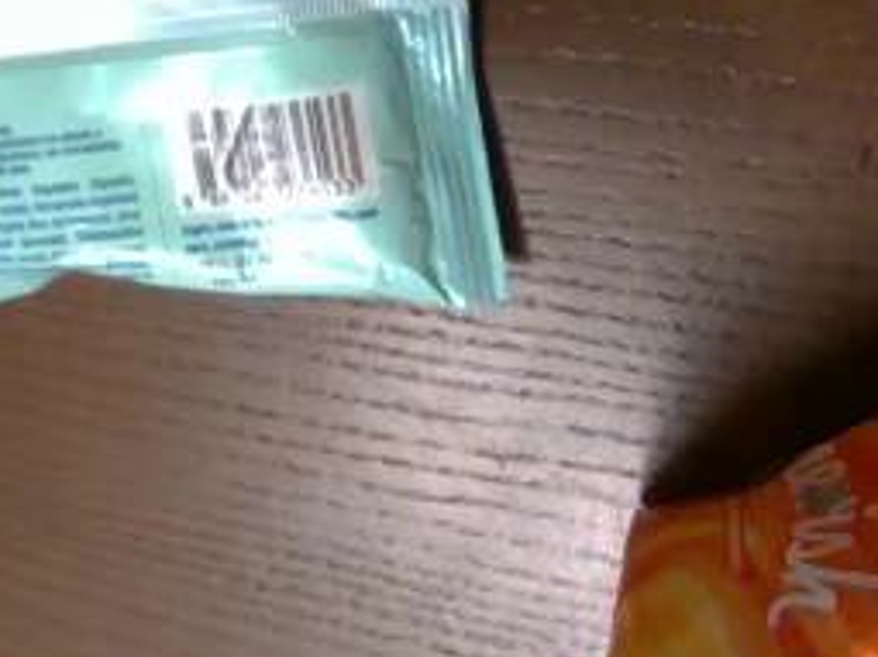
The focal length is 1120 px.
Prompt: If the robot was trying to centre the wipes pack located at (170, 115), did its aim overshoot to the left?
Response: no

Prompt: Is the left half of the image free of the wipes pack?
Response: no

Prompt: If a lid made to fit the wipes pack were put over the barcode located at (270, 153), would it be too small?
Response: no

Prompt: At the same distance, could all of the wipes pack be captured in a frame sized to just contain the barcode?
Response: no

